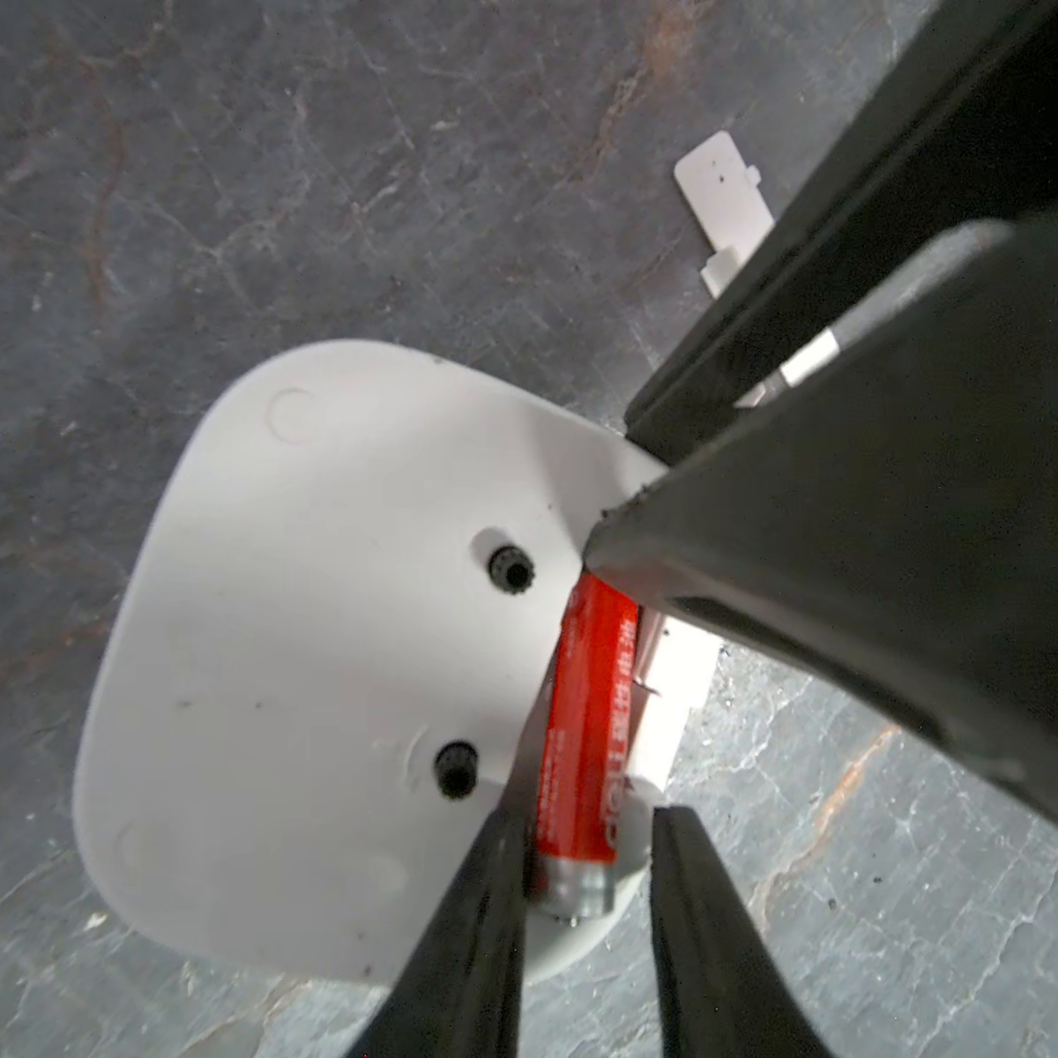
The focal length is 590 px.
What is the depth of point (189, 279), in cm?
10.9
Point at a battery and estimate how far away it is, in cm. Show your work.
Position in the image: (579, 795)
Opposite edges: (546, 742), (628, 750)
Apparent span = √((628 - 546)² + (750 - 742)²) = 82 px
Real span ≈ 1.3 cm
Distance = focal length × real span / apparent span = 590 × 1.3 / 82 = 9.4 cm
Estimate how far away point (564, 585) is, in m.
0.092
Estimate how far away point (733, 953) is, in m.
0.064
